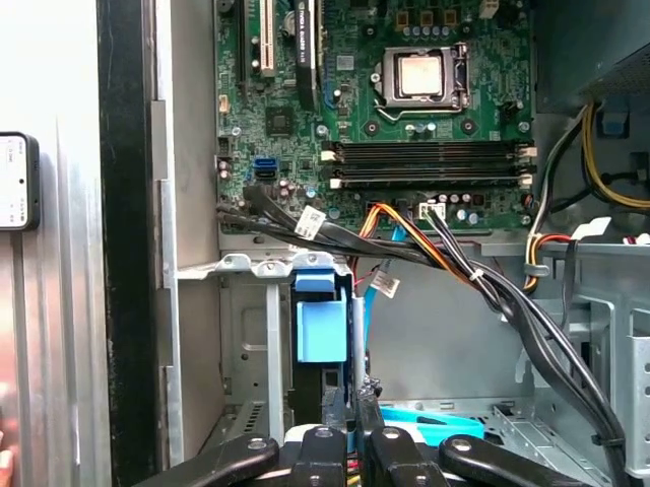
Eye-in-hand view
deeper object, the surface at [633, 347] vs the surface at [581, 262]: The surface at [581, 262].
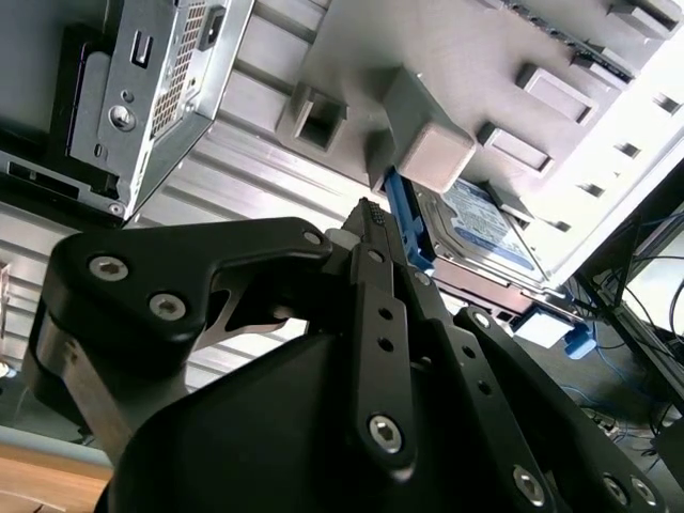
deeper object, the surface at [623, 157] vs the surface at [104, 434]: The surface at [623, 157].
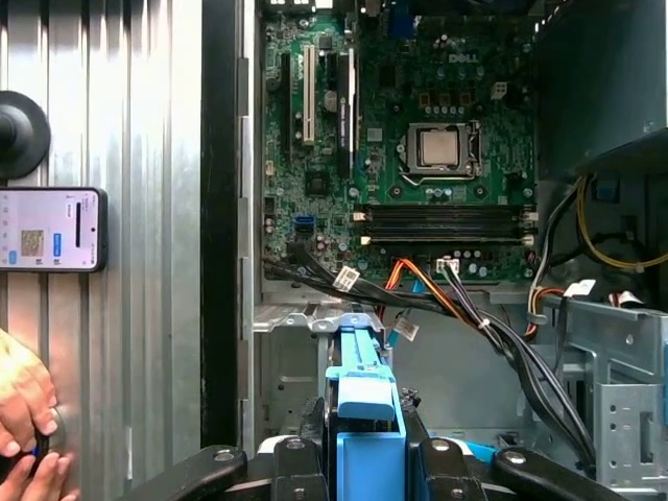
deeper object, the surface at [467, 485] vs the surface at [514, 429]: The surface at [514, 429].
